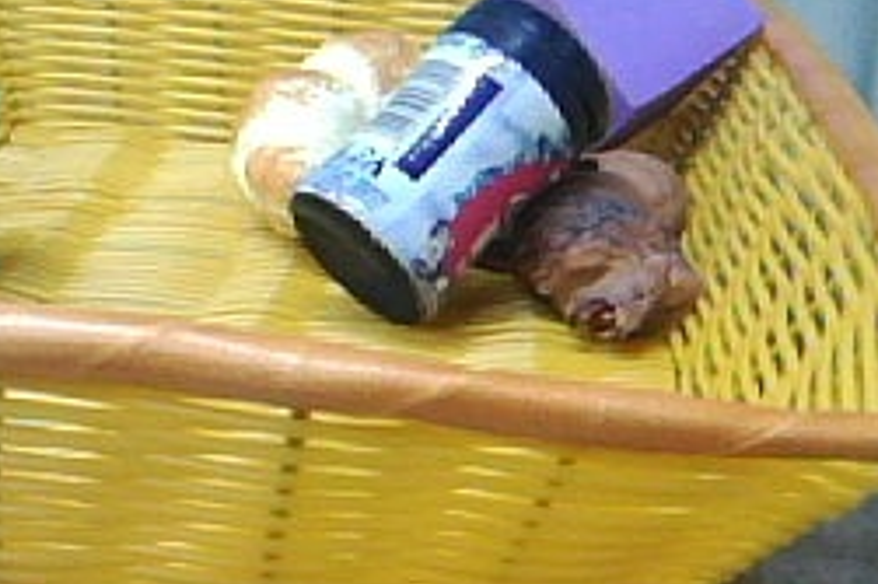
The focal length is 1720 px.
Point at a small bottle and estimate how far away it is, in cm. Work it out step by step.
Location: (501, 103)
Endpoints: (337, 278), (571, 38)
Size in pixels = sqrt((571 - 337)**2 + (278 - 38)**2) = 335 px
Physical size ~ 8.5 cm
Depth = focal length * physical size / size in pixels = 1720 * 8.5 / 335 = 43.6 cm
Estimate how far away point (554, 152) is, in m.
0.438
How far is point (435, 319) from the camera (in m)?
0.451
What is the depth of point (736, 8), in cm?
50.3
